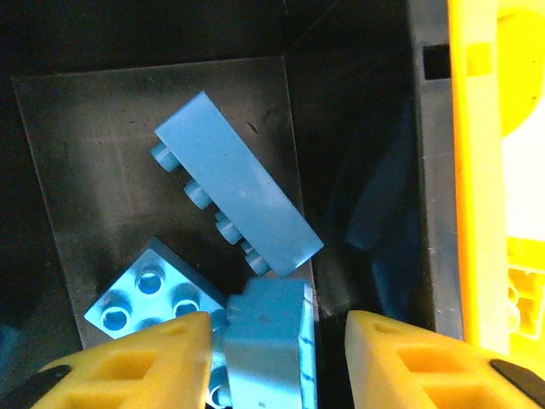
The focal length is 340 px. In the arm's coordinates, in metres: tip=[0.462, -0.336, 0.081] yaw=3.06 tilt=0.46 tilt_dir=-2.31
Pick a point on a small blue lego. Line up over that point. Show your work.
Small blue lego: pixel (266, 344)
Going straight down, the gripper lands at: (278, 328)
Error right in the image ≈ -0.005 m
Error up in the image ≈ -0.001 m
Image right, in the arm's axes = (cos(yaw), sin(yaw)) = (cos(3.06), sin(3.06)) = (-0.997, 0.082)
Image up, in the arm's axes = (-sin(yaw), cos(yaw)) = (-0.082, -0.997)
Move = error right * image right + error up * image up = -0.005 * (-0.997, 0.082) + (-0.001) * (-0.082, -0.997) = (0.005, 0.001) m
Goal = tip + move = (0.462, -0.336) + (0.005, 0.001) = (0.467, -0.335) m
Distance to move = sqrt(0.005^2 + 0.001^2) = 0.005 m
Lined up before the move (within 0.02 m)? 0.005 < 0.02, so yes
